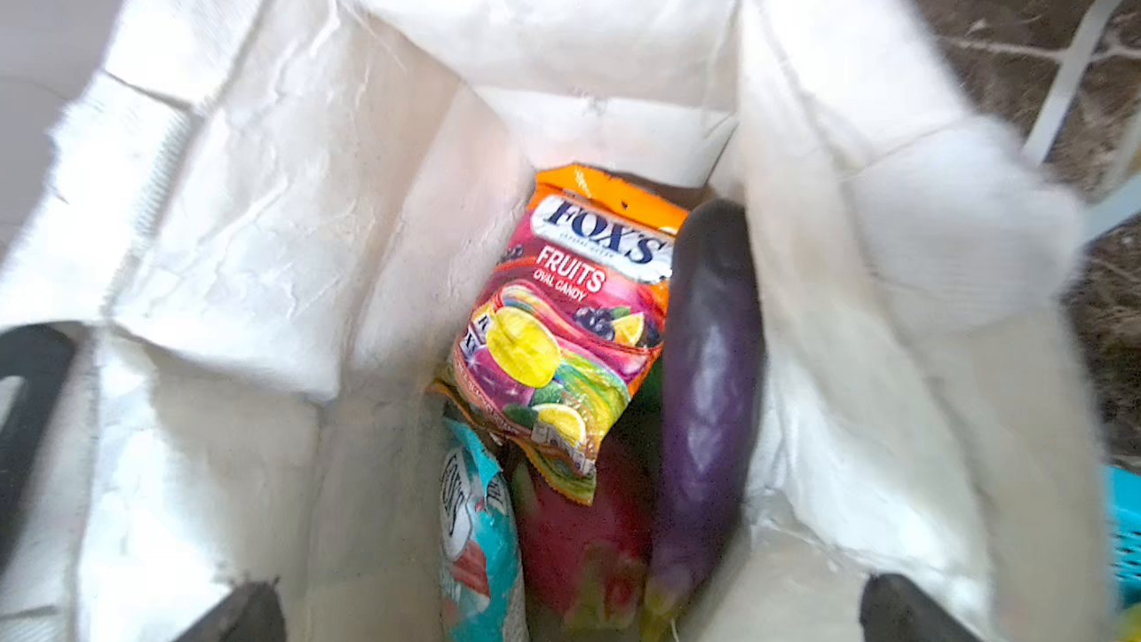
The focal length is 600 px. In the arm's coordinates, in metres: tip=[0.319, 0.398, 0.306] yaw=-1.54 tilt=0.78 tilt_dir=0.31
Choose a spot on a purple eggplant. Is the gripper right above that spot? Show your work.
Purple eggplant: pixel (712, 339)
Going straight down, the gripper lands at: (677, 504)
Offset right in the picture ≈ 0.021 m
Offset up in the picture ≈ 0.066 m
Picture right, in the arm's axes = (cos(yaw), sin(yaw)) = (cos(-1.54), sin(-1.54)) = (0.031, -1.000)
Picture up, in the arm's axes = (-sin(yaw), cos(yaw)) = (1.000, 0.031)
Move = offset right × picture right + offset up × picture up = 0.021 × (0.031, -1.000) + 0.066 × (1.000, 0.031) = (0.067, -0.019) m
Target = tip + move = (0.319, 0.398) + (0.067, -0.019) = (0.386, 0.379) m
Distance to move = √(0.067² + (-0.019)²) = 0.070 m
Lined up (within 0.02 m)? 0.070 ≥ 0.02, so no
